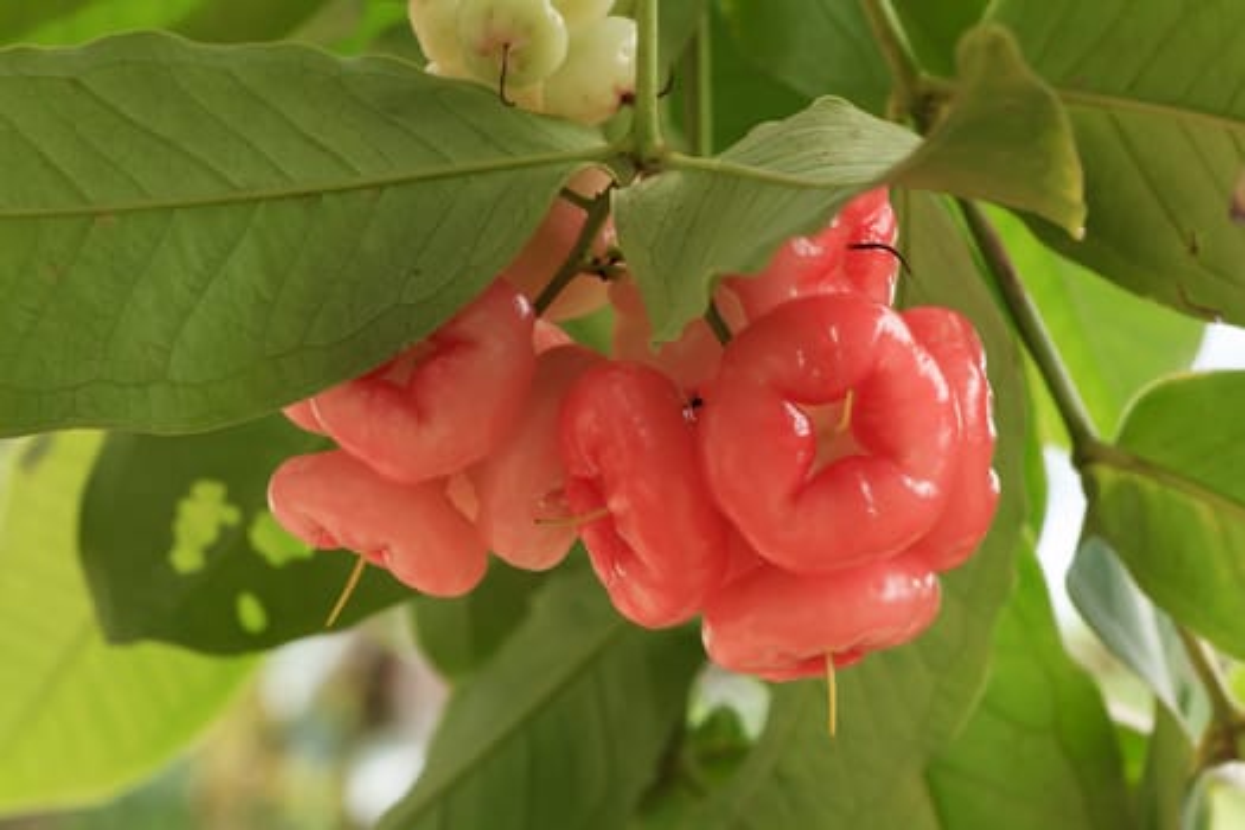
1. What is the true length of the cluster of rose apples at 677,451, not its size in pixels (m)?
Approx. 0.113 meters
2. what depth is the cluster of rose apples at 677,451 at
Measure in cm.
Approx. 45.6 centimeters
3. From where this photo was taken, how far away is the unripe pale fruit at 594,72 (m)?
Approx. 0.489 meters
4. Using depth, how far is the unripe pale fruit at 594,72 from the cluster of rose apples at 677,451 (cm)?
Approx. 7.2 centimeters
